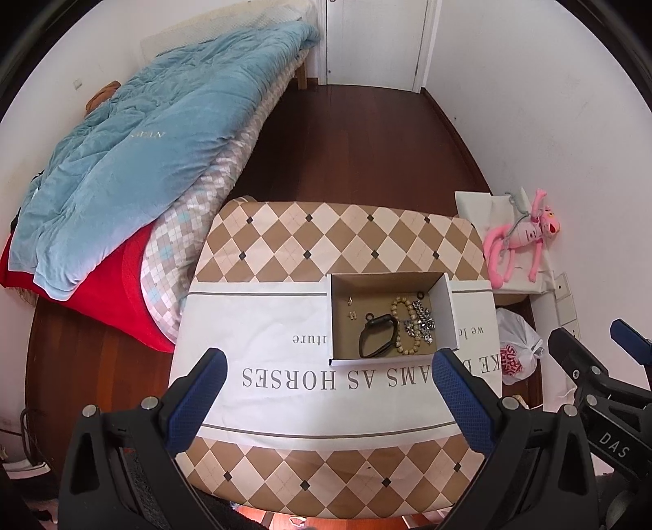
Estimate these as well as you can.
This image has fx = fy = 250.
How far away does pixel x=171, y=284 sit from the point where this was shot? About 424 mm.
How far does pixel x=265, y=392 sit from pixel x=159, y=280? Roughly 297 mm in a straight line.
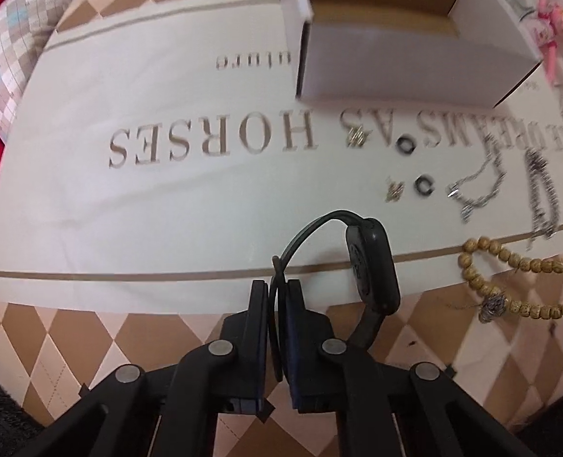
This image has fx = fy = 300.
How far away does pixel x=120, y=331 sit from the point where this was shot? About 163 mm.
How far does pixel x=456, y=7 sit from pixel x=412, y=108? Roughly 150 mm in a straight line.
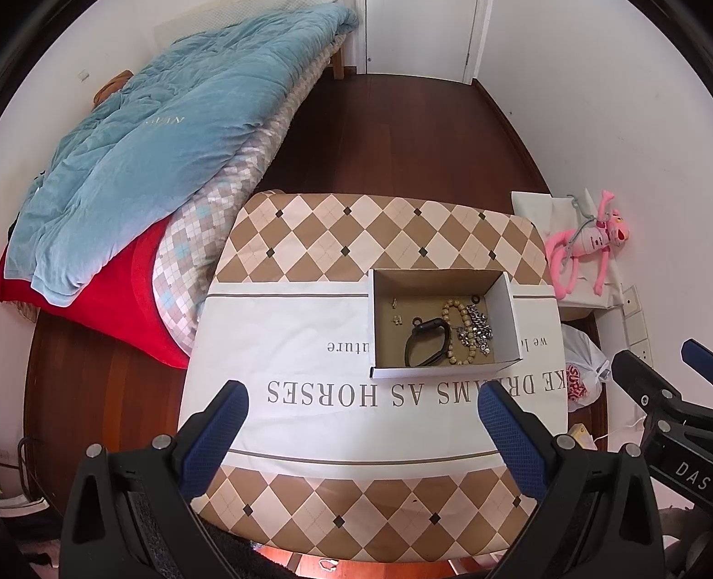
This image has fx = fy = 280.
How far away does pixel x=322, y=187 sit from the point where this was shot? About 1152 mm.
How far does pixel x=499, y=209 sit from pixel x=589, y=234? Roughly 487 mm in a straight line.
